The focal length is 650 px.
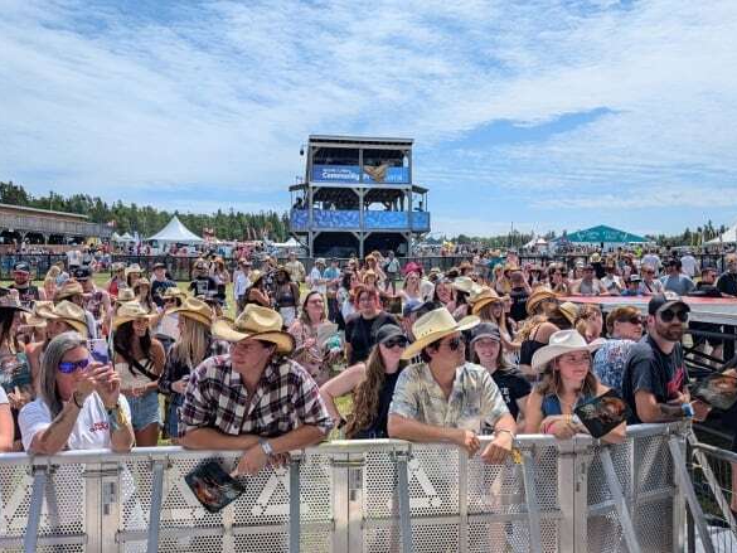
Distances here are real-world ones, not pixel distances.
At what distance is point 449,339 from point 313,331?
4122 millimetres

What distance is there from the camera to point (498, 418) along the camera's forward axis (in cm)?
346

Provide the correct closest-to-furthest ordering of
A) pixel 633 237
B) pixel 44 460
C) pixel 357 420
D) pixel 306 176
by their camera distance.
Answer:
pixel 44 460, pixel 357 420, pixel 633 237, pixel 306 176

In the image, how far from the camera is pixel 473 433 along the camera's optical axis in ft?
10.6

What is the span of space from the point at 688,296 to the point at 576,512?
8.87 metres

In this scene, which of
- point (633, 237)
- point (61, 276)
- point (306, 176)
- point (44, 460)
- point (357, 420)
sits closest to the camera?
point (44, 460)

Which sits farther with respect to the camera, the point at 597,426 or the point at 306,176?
the point at 306,176

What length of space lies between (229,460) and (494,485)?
52.4 inches

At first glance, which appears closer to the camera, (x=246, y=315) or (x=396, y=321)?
(x=246, y=315)

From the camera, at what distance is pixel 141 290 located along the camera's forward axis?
1060 cm

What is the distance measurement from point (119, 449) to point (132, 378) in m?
1.94

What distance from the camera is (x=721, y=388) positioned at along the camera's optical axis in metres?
3.88

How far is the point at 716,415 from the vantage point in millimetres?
6457

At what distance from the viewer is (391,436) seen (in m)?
3.31

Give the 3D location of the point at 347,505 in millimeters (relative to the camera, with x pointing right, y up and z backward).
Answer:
(-104, -1138, -3244)

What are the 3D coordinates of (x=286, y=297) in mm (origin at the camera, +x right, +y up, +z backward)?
(-1331, -350, -10754)

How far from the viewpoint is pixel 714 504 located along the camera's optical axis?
197 inches

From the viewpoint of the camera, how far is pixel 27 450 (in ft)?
11.1

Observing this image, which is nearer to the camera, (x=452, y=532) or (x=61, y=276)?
(x=452, y=532)

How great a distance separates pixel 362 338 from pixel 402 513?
12.8 feet

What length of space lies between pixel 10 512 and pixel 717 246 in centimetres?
6935

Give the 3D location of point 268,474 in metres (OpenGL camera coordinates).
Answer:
(-0.48, -0.96, -3.21)

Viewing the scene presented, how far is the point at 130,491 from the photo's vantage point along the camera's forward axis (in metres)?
3.18
